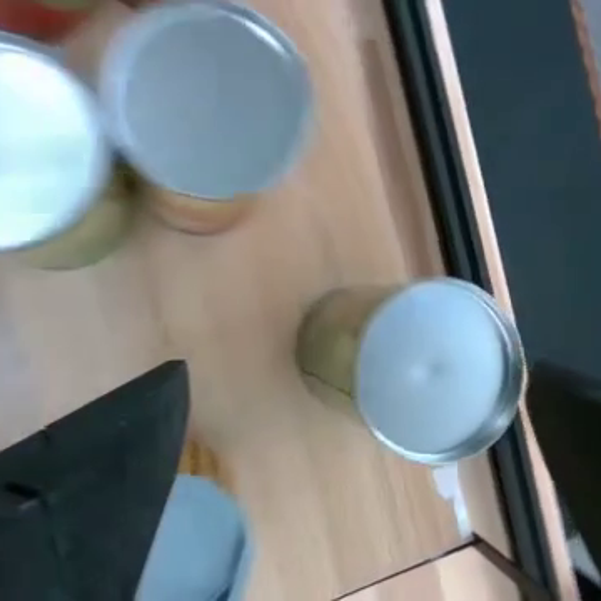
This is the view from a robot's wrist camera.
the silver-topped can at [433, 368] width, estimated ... 6.6 centimeters
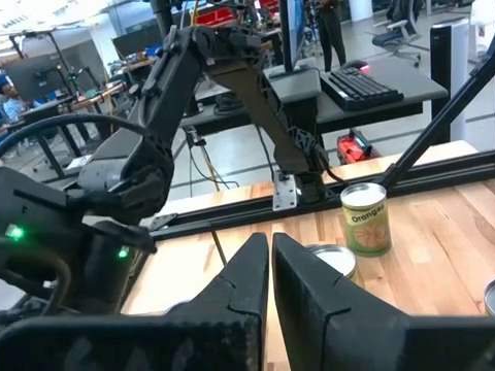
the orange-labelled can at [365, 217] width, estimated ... 7.0 centimeters
